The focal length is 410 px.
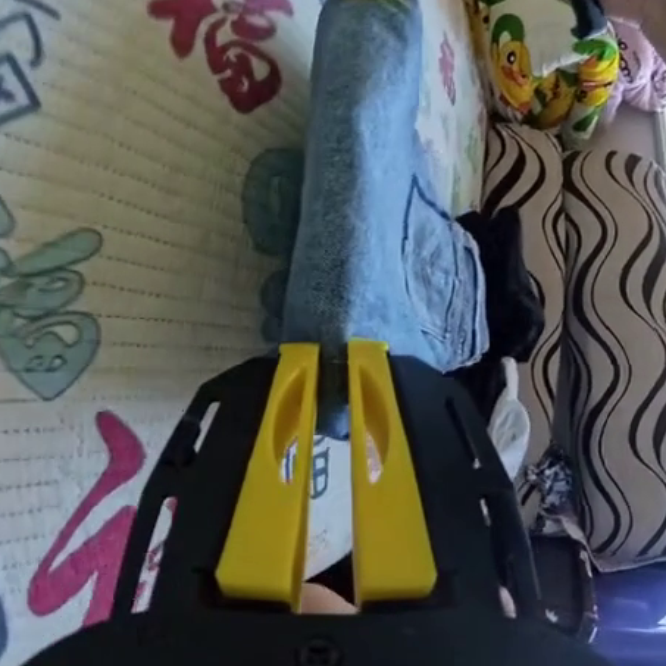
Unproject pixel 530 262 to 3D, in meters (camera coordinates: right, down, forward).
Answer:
(0.493, -0.176, 0.956)

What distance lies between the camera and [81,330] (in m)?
0.176

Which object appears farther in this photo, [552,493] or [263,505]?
[552,493]

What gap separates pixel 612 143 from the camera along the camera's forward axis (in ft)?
3.441

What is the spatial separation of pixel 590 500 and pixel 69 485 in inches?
43.01

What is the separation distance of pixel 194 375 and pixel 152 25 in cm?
20.6

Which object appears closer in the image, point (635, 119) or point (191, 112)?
point (191, 112)

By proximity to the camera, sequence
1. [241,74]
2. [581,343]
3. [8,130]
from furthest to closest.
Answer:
[581,343]
[241,74]
[8,130]

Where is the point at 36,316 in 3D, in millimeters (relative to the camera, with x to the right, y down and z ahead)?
(-132, -7, 156)

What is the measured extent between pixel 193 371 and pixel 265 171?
0.473 ft

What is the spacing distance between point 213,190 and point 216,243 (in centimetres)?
3.3

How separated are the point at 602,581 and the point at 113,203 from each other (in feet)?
3.686

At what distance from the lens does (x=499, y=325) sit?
0.701 meters

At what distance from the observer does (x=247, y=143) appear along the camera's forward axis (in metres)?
0.253

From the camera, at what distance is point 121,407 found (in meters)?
0.200

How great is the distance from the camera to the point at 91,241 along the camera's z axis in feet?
0.571

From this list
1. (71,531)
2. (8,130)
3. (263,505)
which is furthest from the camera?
(71,531)

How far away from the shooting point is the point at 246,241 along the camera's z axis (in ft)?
0.875

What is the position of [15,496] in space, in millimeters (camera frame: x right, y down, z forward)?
(-148, 76, 149)

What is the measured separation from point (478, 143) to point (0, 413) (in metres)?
1.080

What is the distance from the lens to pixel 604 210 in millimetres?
920

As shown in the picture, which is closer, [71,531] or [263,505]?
[263,505]

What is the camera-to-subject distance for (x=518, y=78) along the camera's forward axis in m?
0.868
